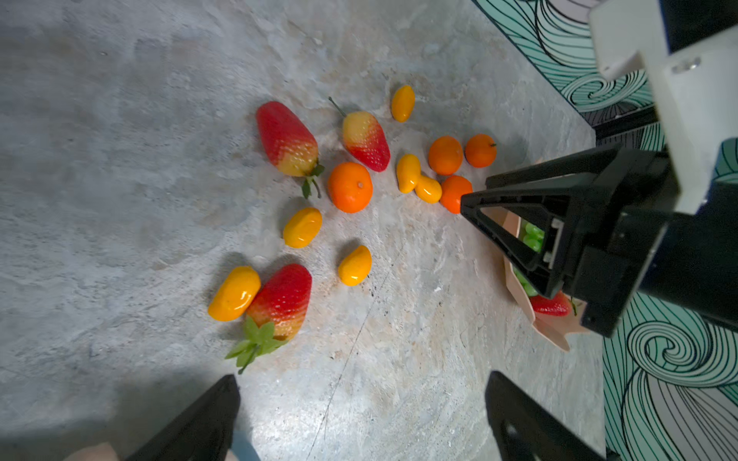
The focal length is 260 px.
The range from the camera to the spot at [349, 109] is 265mm.
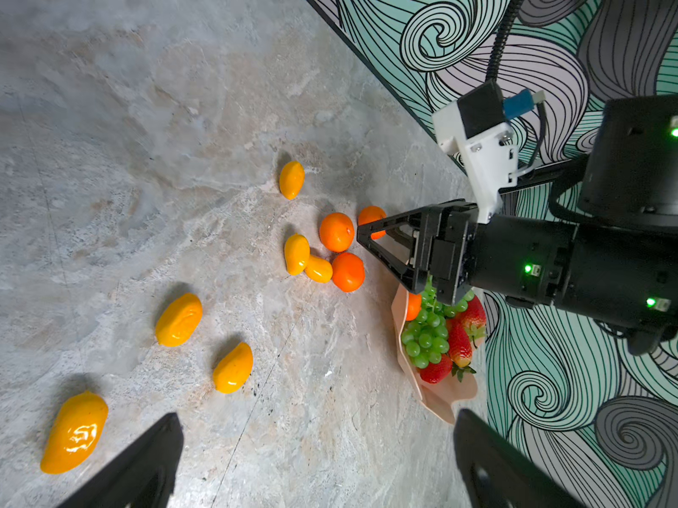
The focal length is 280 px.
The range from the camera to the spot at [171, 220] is 216mm.
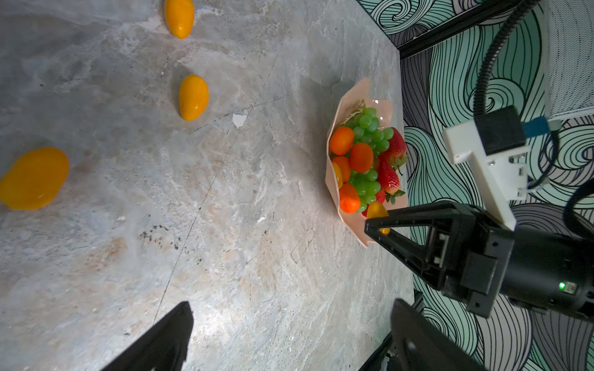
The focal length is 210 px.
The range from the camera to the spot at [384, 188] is 358mm.
